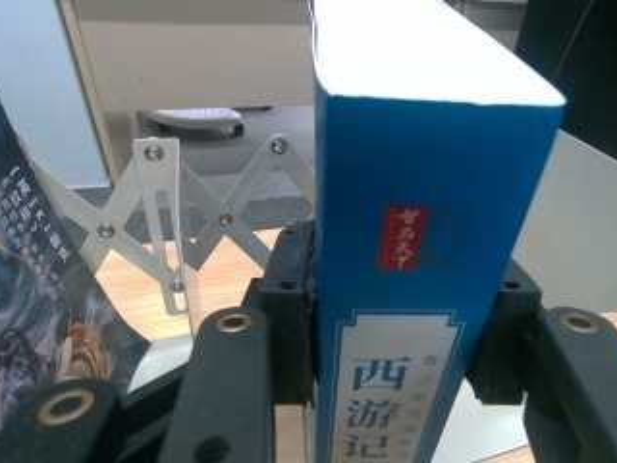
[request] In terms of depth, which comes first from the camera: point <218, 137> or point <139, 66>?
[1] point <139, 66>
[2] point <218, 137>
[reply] 1
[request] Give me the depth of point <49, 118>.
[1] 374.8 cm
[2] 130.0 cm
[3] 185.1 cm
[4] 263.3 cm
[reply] 2
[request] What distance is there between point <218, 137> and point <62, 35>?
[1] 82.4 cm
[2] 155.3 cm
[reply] 1
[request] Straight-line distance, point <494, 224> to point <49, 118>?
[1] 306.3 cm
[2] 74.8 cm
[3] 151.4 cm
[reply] 3
